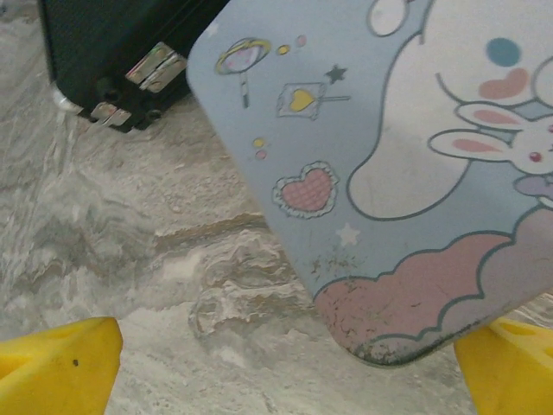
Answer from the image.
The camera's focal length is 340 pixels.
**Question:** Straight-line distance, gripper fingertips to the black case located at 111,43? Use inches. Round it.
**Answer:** The gap is 7 in.

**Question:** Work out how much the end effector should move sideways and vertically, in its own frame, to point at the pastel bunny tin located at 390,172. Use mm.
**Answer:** The sideways and vertical offset from the gripper's axis to the pastel bunny tin located at 390,172 is 25 mm right and 44 mm up.

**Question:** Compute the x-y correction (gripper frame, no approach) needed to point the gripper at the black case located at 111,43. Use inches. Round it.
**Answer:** The in-plane displacement from the gripper axis to the black case located at 111,43 amounts to 4 in left and 3 in up.

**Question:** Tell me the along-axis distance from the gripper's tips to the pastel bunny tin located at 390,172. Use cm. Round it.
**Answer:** The pastel bunny tin located at 390,172 is 1 cm ahead.

